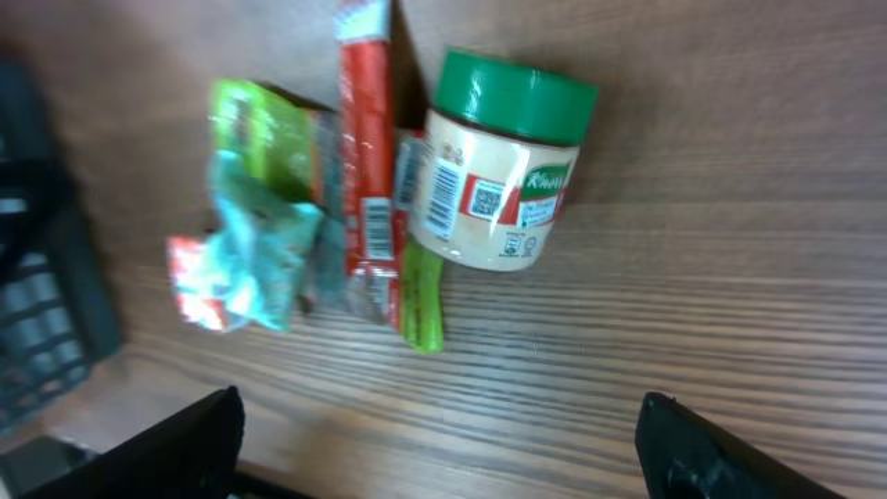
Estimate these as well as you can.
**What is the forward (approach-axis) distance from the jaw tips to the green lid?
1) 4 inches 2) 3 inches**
1)

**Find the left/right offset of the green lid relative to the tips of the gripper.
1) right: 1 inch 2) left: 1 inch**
1)

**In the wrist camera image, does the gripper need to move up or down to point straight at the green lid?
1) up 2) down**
1)

